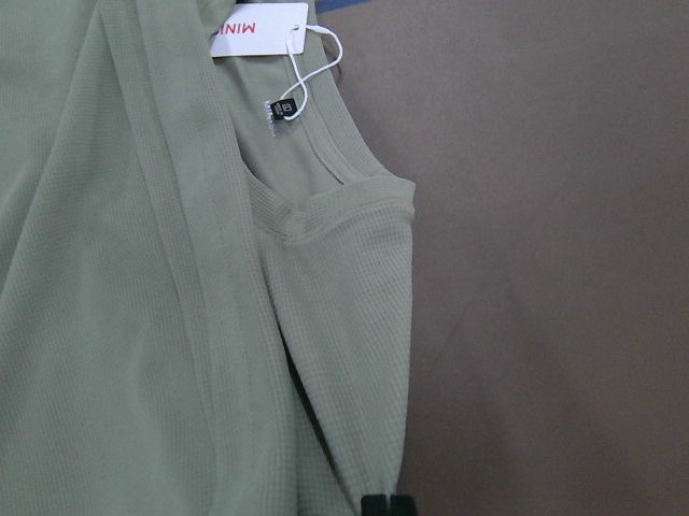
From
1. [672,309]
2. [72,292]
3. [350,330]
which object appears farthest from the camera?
[72,292]

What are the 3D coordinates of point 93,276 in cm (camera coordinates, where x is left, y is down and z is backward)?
(14.1, 1.1, -27.7)

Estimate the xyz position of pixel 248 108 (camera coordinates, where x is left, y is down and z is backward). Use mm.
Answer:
(58, -89, -298)

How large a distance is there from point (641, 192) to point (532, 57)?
0.102m

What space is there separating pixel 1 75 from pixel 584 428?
403mm

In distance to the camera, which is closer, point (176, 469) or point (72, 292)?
point (176, 469)

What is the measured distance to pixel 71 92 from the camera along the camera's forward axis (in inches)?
11.91

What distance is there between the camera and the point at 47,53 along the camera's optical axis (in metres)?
0.327

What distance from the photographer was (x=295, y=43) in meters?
0.308

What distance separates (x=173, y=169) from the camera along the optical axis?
27.8 centimetres

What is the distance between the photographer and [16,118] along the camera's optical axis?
1.021 feet

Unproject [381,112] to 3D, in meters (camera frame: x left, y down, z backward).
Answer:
(-0.021, -0.085, -0.293)

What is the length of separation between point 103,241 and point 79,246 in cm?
1.4

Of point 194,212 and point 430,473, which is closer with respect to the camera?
point 430,473

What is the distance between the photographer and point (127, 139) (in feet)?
0.987

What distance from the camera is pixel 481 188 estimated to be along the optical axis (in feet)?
0.897

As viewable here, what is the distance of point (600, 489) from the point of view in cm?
22.4

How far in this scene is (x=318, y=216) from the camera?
0.852ft

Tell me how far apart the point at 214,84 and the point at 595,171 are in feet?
0.710

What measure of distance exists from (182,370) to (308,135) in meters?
0.146

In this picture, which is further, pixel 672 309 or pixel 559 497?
pixel 672 309

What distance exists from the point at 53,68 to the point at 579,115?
328 millimetres

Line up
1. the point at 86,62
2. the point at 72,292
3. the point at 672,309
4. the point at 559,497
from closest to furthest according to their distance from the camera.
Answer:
the point at 559,497 < the point at 672,309 < the point at 72,292 < the point at 86,62
